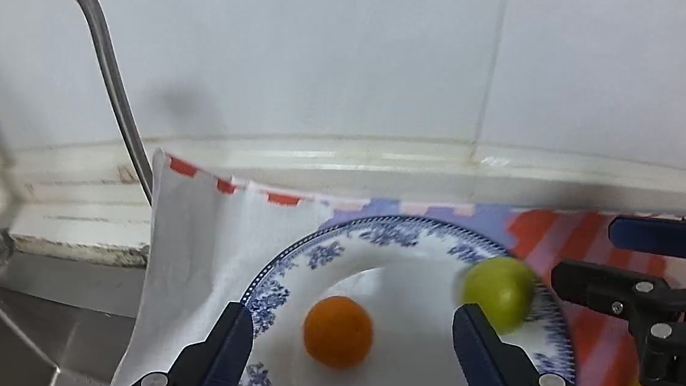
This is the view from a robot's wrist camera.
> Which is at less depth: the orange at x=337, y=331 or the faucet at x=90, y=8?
The faucet
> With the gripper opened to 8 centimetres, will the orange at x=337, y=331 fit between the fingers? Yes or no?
Yes
